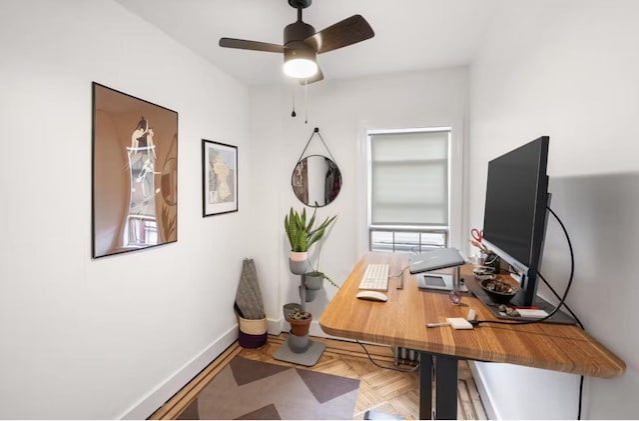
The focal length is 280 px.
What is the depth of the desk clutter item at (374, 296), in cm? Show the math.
Endpoints: (356, 294), (388, 298)
Physical size ≈ 13.4 cm
Apparent size = √((388 − 356)² + (298 − 294)²) = 32 px
Distance = focal length × physical size ÷ apparent size = 280 × 13.4 ÷ 32 = 117.2 cm
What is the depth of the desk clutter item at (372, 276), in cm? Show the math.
Endpoints: (358, 286), (388, 286)
Physical size ≈ 15.2 cm
Apparent size = 388 − 358 = 30 px
Distance = focal length × physical size ÷ apparent size = 280 × 15.2 ÷ 30 = 141.9 cm
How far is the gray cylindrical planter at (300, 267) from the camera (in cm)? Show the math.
Endpoints: (288, 267), (309, 267)
Physical size ≈ 19.2 cm
Apparent size = 309 − 288 = 21 px
Distance = focal length × physical size ÷ apparent size = 280 × 19.2 ÷ 21 = 256.0 cm
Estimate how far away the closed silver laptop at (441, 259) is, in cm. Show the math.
Endpoints: (408, 265), (462, 255)
Physical size ≈ 25.8 cm
Apparent size = √((462 − 408)² + (265 − 255)²) = 55 px
Distance = focal length × physical size ÷ apparent size = 280 × 25.8 ÷ 55 = 131.3 cm
